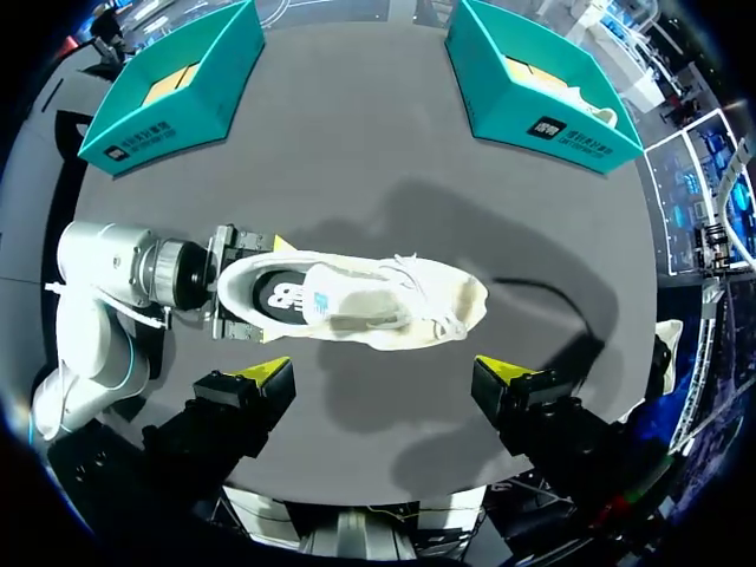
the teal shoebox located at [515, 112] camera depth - 26.6 centimetres
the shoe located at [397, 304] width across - 8.1 centimetres
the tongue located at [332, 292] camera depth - 23.0 centimetres
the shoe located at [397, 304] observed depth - 24.3 centimetres
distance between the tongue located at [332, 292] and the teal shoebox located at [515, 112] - 34.1 centimetres
